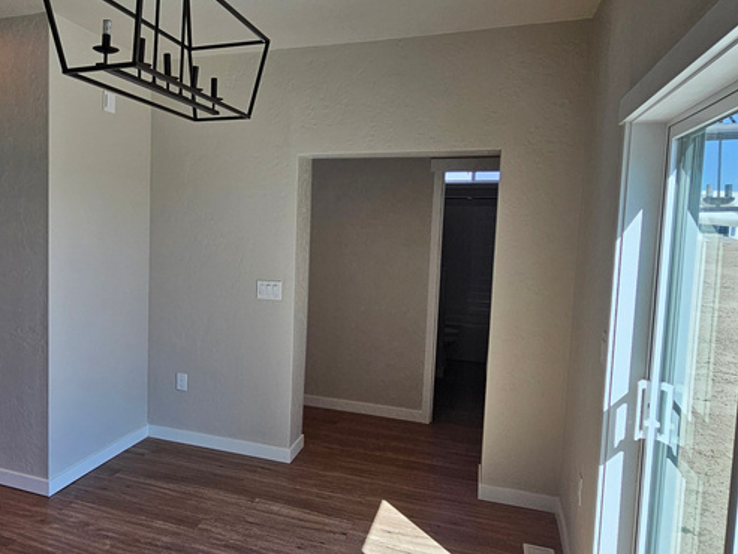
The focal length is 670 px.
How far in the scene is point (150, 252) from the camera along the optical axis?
14.1 feet

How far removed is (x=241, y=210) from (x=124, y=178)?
0.76 meters

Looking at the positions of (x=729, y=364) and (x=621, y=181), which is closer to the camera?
(x=729, y=364)

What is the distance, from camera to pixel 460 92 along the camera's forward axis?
3.84 meters

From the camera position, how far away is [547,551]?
135 inches

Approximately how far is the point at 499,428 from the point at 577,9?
2.18 meters

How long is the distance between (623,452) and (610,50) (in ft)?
5.22

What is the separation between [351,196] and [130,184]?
6.43 ft

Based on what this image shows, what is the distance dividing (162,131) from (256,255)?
3.43 ft

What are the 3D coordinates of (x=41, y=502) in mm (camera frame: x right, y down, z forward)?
(-1760, 1225, 3301)

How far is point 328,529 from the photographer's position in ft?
11.1

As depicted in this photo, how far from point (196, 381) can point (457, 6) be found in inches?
106

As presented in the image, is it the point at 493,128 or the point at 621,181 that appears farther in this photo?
the point at 493,128

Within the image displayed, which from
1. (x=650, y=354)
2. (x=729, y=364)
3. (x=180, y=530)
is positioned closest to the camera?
(x=729, y=364)

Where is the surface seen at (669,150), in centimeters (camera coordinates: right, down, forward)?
(93, -41, 247)

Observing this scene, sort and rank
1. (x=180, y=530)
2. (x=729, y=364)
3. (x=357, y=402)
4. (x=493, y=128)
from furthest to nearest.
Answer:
1. (x=357, y=402)
2. (x=493, y=128)
3. (x=180, y=530)
4. (x=729, y=364)

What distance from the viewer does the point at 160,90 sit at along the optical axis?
1.77 m

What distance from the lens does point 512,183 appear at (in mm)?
3821

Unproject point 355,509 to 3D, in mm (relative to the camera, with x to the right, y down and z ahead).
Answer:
(-97, 1246, 3645)

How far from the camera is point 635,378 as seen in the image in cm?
256

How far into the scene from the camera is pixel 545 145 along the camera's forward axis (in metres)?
3.77

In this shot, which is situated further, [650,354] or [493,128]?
[493,128]

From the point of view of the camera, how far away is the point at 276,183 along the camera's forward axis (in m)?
4.09
